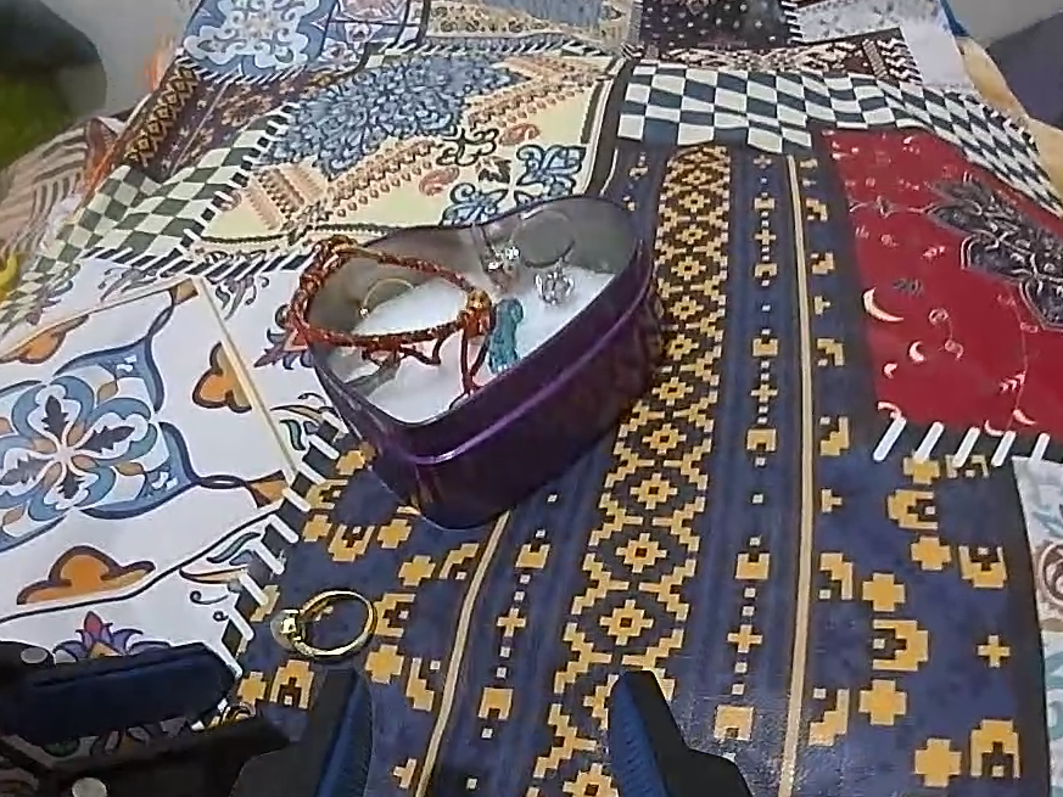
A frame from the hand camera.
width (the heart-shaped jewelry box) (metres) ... 0.09
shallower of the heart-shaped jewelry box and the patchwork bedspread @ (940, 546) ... patchwork bedspread
